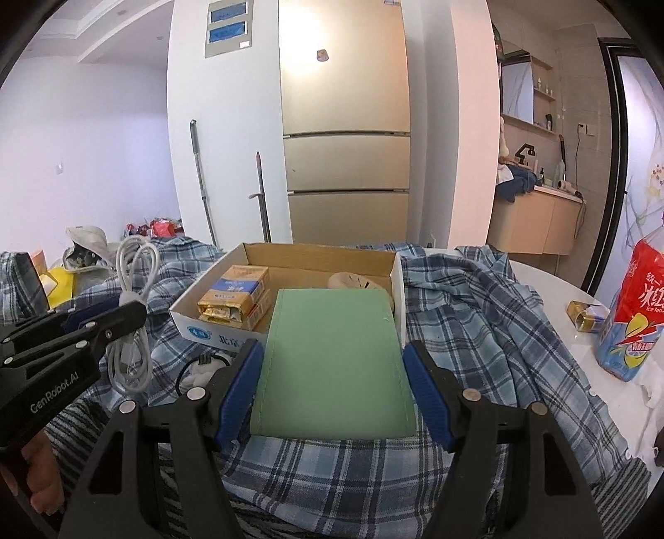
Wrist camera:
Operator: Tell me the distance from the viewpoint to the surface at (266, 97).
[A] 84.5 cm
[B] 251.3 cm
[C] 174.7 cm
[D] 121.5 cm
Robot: D
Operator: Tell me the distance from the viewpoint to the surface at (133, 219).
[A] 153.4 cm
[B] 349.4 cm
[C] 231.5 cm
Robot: C
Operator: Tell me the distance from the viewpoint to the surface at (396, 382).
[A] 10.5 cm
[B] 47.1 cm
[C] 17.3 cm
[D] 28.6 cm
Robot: A
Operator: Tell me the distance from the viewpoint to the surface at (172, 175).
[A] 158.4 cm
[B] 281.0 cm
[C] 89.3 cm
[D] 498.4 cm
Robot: B
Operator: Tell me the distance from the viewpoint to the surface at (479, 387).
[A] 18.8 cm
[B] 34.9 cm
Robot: A
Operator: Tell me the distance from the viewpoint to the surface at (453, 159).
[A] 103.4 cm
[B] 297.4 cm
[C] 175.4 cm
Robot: A
